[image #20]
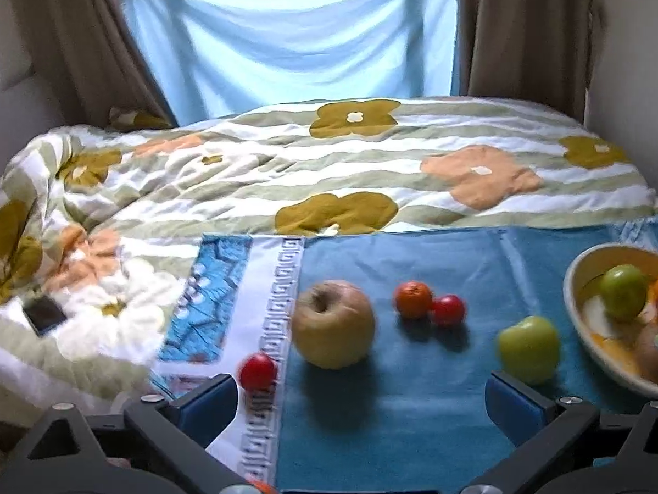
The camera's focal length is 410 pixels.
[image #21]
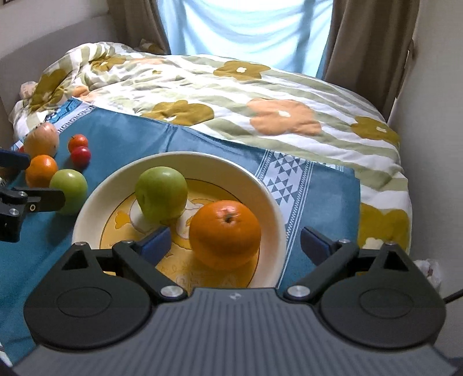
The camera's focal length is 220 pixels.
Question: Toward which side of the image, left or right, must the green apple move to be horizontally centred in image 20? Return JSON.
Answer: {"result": "left"}

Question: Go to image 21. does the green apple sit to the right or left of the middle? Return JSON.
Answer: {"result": "left"}

